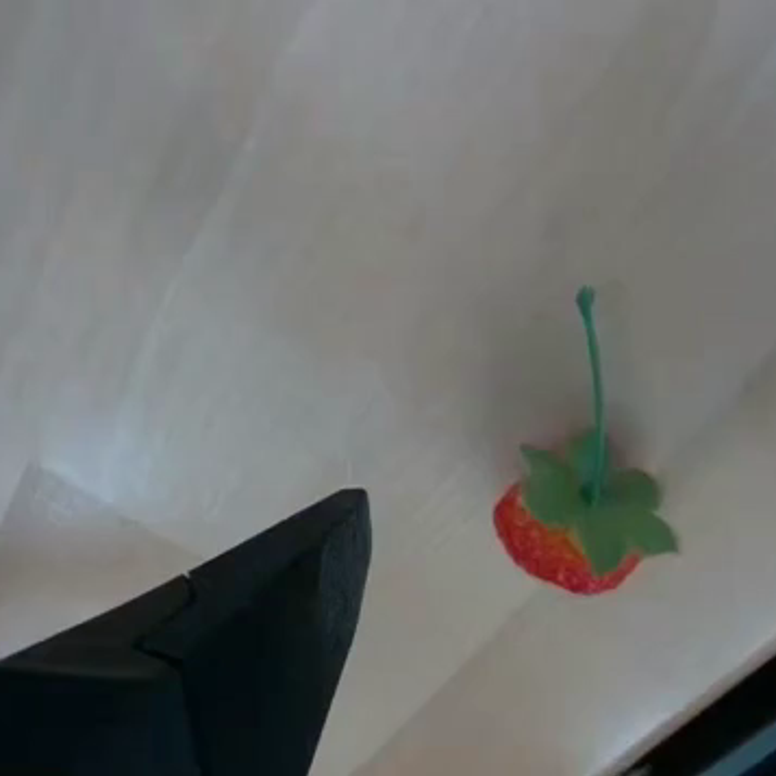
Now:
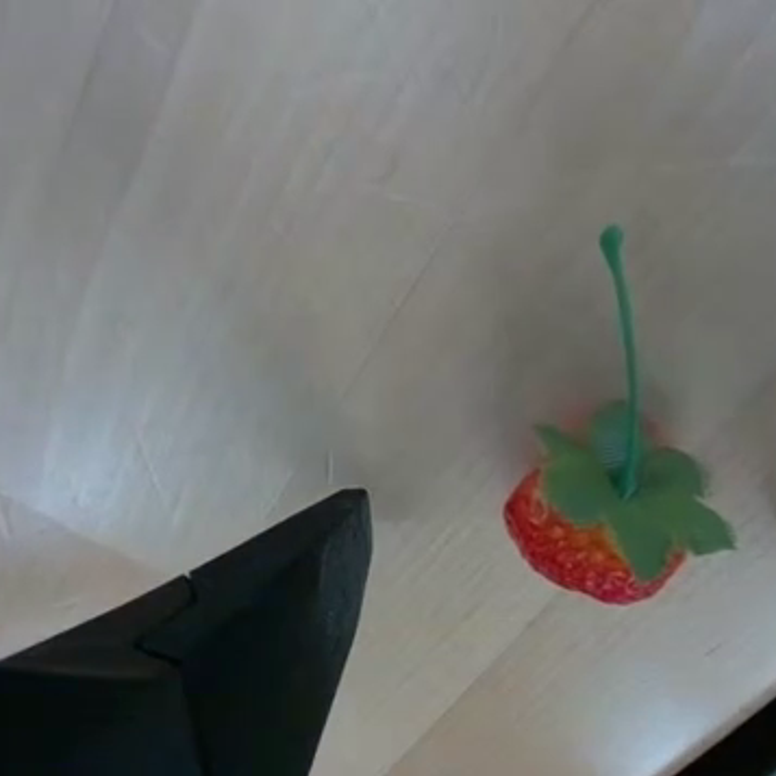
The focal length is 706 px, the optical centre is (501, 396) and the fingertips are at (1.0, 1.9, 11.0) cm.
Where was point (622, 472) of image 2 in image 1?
[590, 487]
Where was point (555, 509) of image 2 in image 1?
[533, 514]
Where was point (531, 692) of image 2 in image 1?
[514, 674]
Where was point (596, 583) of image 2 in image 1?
[566, 577]
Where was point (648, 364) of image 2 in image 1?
[617, 395]
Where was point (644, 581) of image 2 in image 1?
[604, 576]
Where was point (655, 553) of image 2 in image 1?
[612, 554]
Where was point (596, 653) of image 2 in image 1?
[570, 637]
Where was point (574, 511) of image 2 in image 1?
[548, 517]
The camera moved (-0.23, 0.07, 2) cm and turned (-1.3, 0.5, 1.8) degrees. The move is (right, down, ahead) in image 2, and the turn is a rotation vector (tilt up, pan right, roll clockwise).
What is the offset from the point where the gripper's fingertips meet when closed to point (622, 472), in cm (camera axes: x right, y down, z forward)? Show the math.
In image 1: (590, 487)
Lens distortion: small
Corrected for the turn = (590, 487) rotated by (1.3, -0.5, -1.8) degrees = (586, 468)
Shift in x = 586 - 622 = -36 px
Pixels from centre = 586 - 501 = 85 px
Depth = (focal length × move right - pixels from centre × move ahead) / shift = (706 × (-0.23) - 85 × 2) / (-36) = (-162.38 - 170) / (-36) = -332.38 / (-36) = 9.2 cm
Right of the camera = (x - centre x) × depth / focal length = (622 - 501) × 9.2 / 706 = 1.6 cm
Down from the camera = (y - centre y) × depth / focal length = (472 - 396) × 9.2 / 706 = 1.0 cm
From the fingertips = (right, down, depth) - fingertips = (1.6, 1.0, 9.2) - (1.0, 1.9, 11.0) = (0.6, -0.9, -1.8) cm
Would the fingertips close on that exact spot? maybe
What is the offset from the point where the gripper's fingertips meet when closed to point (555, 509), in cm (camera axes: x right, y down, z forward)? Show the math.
In image 1: (533, 514)
Lens distortion: small
Corrected for the turn = (533, 514) rotated by (1.3, -0.5, -1.8) degrees = (530, 497)
Shift in x = 530 - 555 = -25 px
Pixels from centre = 530 - 501 = 29 px
Depth = (focal length × move right - pixels from centre × move ahead) / shift = (706 × (-0.23) - 29 × 2) / (-25) = (-162.38 - 58) / (-25) = -220.38 / (-25) = 8.8 cm
Right of the camera = (x - centre x) × depth / focal length = (555 - 501) × 8.8 / 706 = 0.7 cm
Down from the camera = (y - centre y) × depth / focal length = (509 - 396) × 8.8 / 706 = 1.4 cm
From the fingertips = (right, down, depth) - fingertips = (0.7, 1.4, 8.8) - (1.0, 1.9, 11.0) = (-0.3, -0.5, -2.2) cm
Would the fingertips close on that exact spot? maybe
